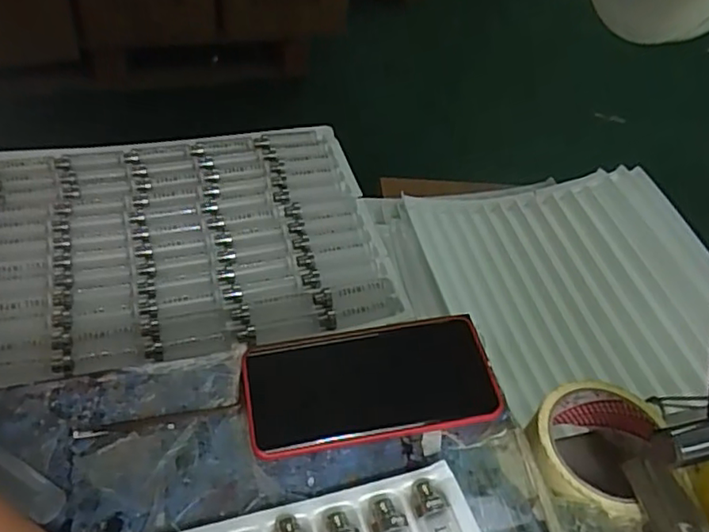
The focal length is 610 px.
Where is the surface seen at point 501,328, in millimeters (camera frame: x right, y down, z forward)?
(226, 96, 964)

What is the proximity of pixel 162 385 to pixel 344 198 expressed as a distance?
1.367ft

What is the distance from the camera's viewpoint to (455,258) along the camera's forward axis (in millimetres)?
941

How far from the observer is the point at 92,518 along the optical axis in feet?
1.149

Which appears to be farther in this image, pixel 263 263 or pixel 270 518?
pixel 263 263

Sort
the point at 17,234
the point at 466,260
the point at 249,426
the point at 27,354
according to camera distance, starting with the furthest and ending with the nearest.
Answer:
the point at 466,260, the point at 17,234, the point at 27,354, the point at 249,426

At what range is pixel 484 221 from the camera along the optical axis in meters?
0.939

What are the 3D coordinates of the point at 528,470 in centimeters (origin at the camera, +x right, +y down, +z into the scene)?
(10.5, 12.3, 37.9)

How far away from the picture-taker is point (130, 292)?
647 millimetres

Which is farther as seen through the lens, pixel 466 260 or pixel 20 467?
pixel 466 260

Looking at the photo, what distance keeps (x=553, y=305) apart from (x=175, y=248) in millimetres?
603

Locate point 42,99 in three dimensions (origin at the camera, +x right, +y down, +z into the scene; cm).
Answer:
(-82.3, -43.9, 156.9)

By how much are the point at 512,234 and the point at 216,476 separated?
2.271 ft

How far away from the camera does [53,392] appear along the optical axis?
398 mm

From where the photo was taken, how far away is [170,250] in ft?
2.254

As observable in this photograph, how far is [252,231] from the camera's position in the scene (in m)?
0.728

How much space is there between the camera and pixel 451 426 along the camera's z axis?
400 mm

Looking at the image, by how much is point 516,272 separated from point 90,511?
2.492ft

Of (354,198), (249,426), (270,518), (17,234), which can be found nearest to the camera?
(270,518)

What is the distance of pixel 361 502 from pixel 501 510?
0.083 m

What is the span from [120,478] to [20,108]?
4.996 feet

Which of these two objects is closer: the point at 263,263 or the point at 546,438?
the point at 546,438

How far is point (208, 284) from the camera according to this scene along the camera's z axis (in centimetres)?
66.6
